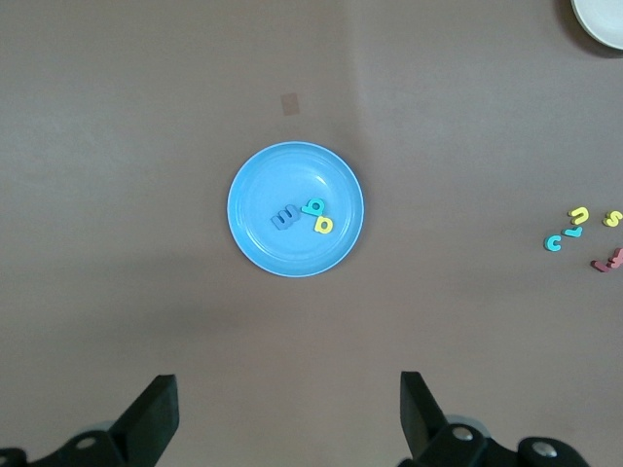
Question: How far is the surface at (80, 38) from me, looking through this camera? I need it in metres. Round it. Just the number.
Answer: 0.53

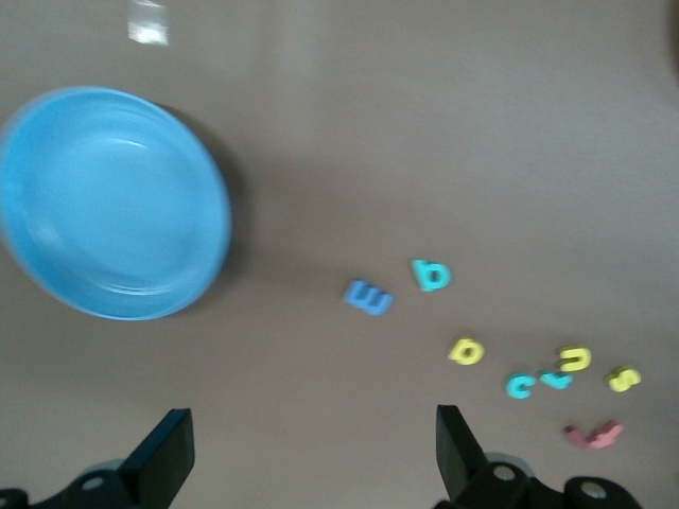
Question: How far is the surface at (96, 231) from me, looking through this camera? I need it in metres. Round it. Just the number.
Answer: 0.37

